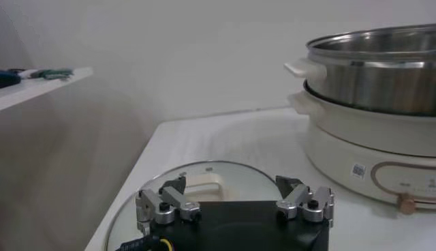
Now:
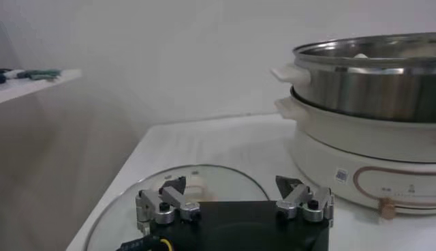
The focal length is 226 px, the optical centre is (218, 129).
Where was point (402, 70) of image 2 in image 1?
[422, 64]
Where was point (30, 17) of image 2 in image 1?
[41, 18]
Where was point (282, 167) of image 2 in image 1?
[296, 163]
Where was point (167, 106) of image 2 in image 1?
[177, 103]
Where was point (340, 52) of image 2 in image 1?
[356, 45]
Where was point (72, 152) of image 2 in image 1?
[85, 150]
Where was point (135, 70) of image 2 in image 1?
[145, 68]
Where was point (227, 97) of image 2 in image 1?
[237, 93]
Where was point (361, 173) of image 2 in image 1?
[379, 168]
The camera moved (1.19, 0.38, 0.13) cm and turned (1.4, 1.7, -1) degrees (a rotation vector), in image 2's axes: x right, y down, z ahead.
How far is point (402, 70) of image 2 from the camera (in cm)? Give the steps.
Same point in image 1: (422, 64)
Lens distortion: small
Corrected for the turn = (422, 64) rotated by (-1.4, -1.7, 1) degrees = (410, 75)
Shift in x = 410 - 402 = 8 px, too small to triangulate
Depth by eye ≈ 24.2 cm
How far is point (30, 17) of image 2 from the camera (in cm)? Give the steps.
Same point in image 1: (41, 18)
Lens distortion: small
Corrected for the turn = (41, 18) rotated by (-1.4, -1.7, 1) degrees = (34, 19)
Shift in x = 34 - 30 = 4 px, too small to triangulate
Depth by eye ≈ 60.8 cm
